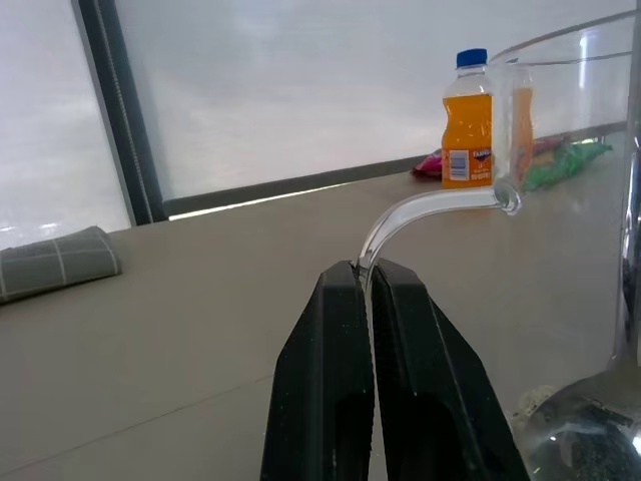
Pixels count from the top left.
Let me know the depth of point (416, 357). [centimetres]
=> Roughly 6.3 centimetres.
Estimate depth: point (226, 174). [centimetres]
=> Roughly 70.8 centimetres.
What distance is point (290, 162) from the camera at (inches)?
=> Roughly 29.3 inches.
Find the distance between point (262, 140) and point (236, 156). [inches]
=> Roughly 2.2 inches.
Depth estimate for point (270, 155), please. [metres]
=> Roughly 0.729 metres.
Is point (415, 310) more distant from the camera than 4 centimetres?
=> Yes.
